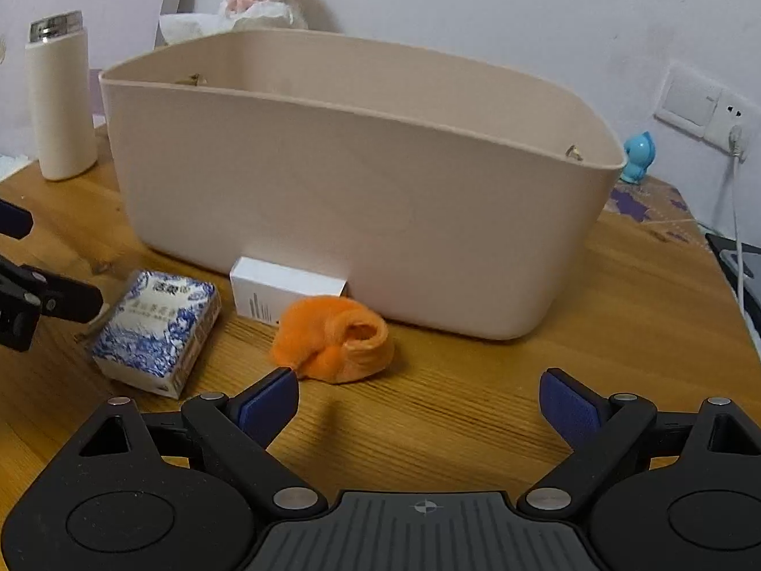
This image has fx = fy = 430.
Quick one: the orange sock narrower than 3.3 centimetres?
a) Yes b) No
b)
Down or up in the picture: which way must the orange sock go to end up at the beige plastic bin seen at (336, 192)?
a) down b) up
b)
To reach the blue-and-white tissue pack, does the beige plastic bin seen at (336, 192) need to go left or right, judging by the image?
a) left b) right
a)
